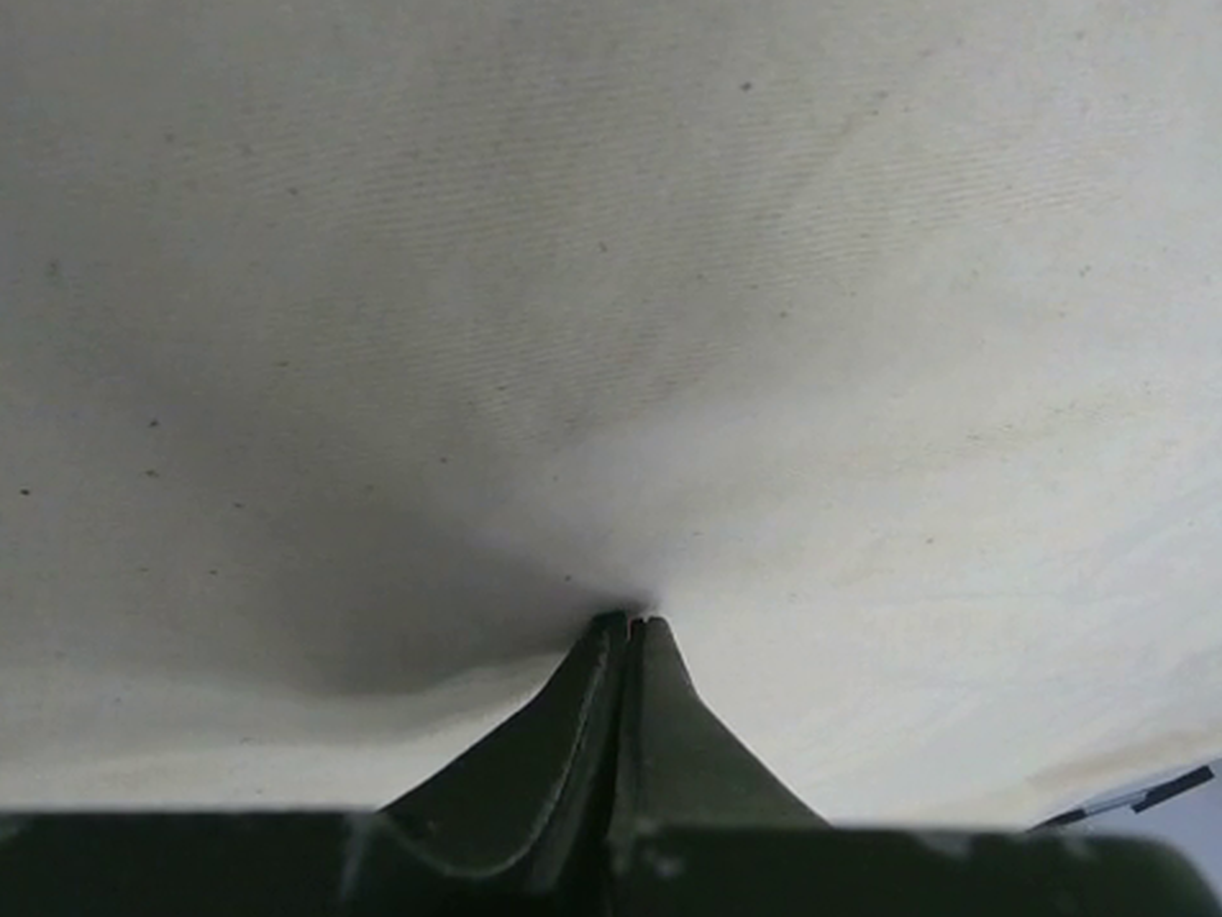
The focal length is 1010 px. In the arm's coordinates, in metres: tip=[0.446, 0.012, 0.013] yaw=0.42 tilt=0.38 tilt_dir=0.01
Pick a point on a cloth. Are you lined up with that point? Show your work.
Cloth: pixel (944, 295)
Spot straight below the gripper: (629, 621)
Offset right in the picture ≈ 0.037 m
Offset up in the picture ≈ 0.058 m
Picture right, in the arm's axes = (cos(yaw), sin(yaw)) = (cos(0.42), sin(0.42)) = (0.913, 0.408)
Picture up, in the arm's axes = (-sin(yaw), cos(yaw)) = (-0.408, 0.913)
Move = offset right × picture right + offset up × picture up = 0.037 × (0.913, 0.408) + 0.058 × (-0.408, 0.913) = (0.010, 0.068) m
New position = tip + move = (0.446, 0.012) + (0.010, 0.068) = (0.456, 0.080) m
Distance to move = √(0.010² + 0.068²) = 0.069 m
Lined up (within 0.02 m)? 0.069 ≥ 0.02, so no
